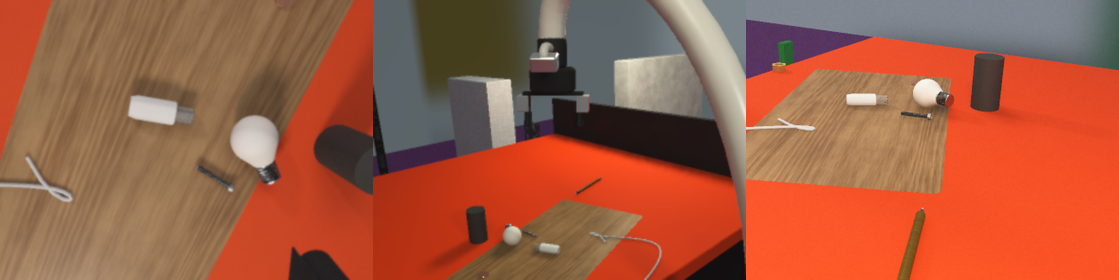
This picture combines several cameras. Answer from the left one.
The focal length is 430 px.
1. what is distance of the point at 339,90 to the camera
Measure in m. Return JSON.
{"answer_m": 0.371}
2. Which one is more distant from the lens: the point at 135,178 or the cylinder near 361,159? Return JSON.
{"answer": "point at 135,178"}
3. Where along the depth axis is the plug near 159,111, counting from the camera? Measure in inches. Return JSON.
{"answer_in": 13.3}
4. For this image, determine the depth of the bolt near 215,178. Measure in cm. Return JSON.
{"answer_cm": 36.7}
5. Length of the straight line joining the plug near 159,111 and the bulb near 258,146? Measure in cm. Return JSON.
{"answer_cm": 8.0}
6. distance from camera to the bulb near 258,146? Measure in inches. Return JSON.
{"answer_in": 13.1}
